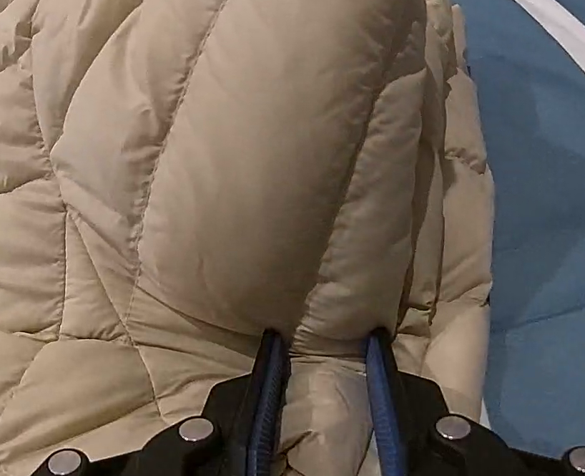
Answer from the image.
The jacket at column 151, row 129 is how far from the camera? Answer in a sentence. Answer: The camera sees the jacket at column 151, row 129 at a depth of 4 inches.
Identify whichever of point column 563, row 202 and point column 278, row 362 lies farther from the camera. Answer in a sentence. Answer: Of the pair point column 563, row 202 and point column 278, row 362, the one farther out is point column 563, row 202.
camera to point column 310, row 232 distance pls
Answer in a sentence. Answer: The range from the camera to point column 310, row 232 is 4 inches.
